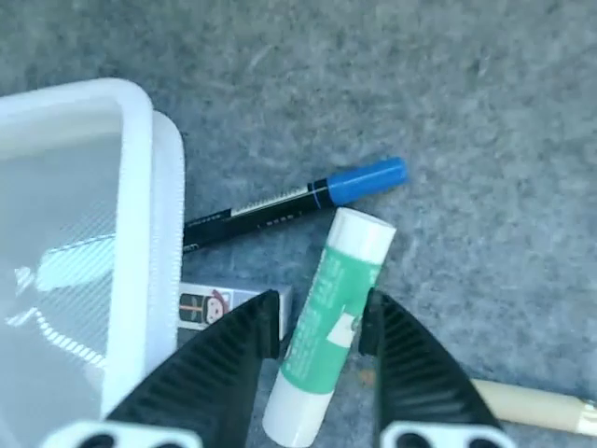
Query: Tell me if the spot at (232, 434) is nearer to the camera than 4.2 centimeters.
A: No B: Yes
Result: A: No
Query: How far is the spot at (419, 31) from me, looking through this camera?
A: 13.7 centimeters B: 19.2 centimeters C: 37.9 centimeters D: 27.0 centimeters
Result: A: 13.7 centimeters
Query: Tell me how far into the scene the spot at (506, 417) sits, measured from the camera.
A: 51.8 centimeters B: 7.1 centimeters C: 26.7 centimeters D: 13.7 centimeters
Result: D: 13.7 centimeters
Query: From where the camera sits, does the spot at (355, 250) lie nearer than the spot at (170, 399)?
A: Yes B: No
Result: B: No
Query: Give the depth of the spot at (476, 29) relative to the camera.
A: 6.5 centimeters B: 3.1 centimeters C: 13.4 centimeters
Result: C: 13.4 centimeters
